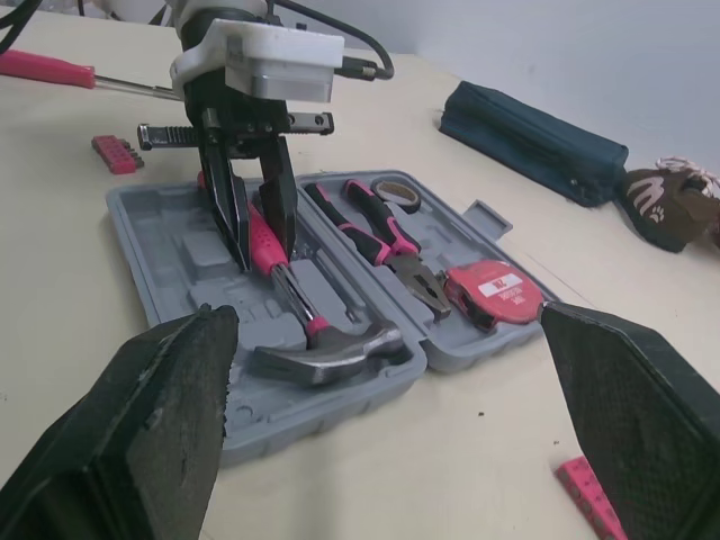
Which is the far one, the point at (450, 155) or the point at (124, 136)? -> point at (450, 155)
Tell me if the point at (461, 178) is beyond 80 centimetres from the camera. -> No.
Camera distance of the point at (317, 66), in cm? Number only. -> 18.8
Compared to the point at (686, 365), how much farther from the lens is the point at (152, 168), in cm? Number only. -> 27.6
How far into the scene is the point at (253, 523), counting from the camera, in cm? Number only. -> 16.2
